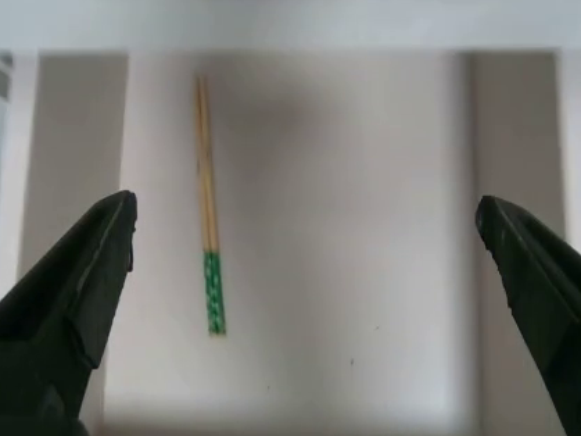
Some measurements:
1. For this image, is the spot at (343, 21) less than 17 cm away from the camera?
No
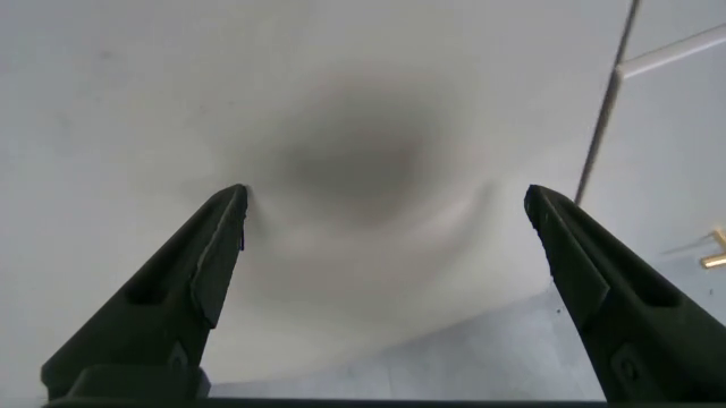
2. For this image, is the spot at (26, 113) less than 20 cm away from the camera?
Yes
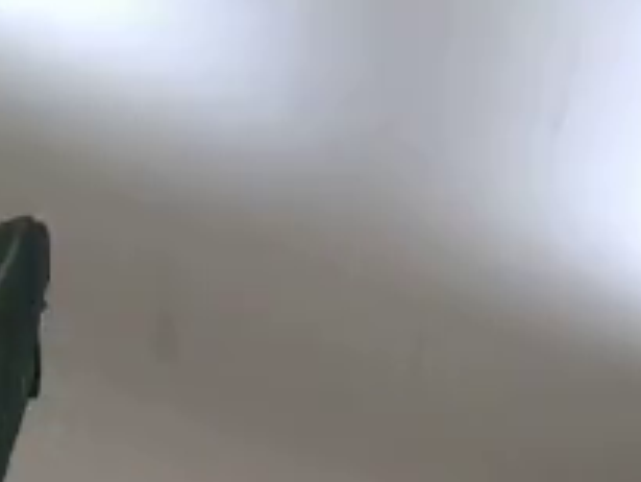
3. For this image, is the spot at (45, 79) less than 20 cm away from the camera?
No
